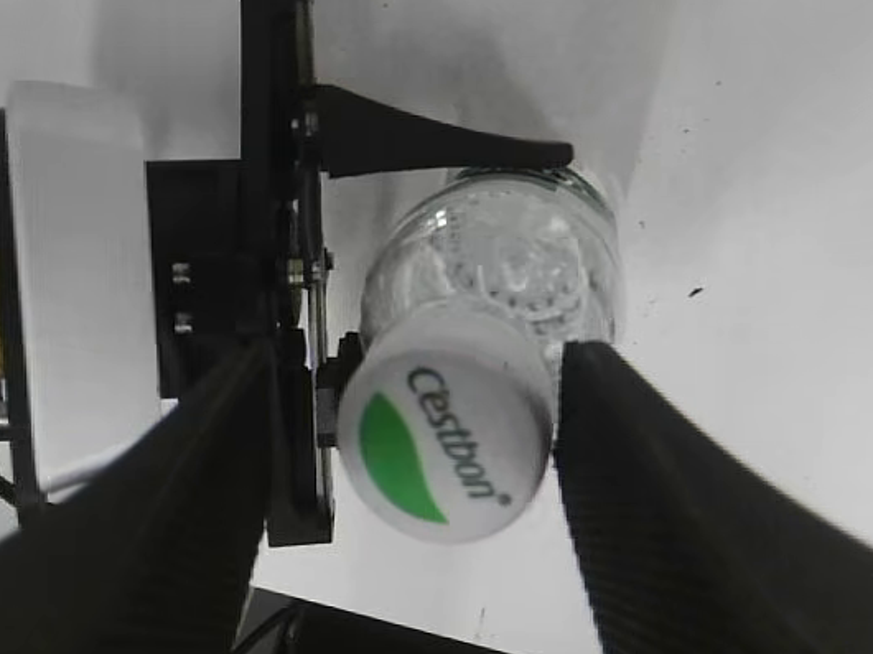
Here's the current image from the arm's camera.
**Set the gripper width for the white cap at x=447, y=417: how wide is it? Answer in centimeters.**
roughly 2.9 centimeters

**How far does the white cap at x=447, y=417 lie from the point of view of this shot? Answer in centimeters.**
roughly 11.0 centimeters

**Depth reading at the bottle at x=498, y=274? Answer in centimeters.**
roughly 16.3 centimeters

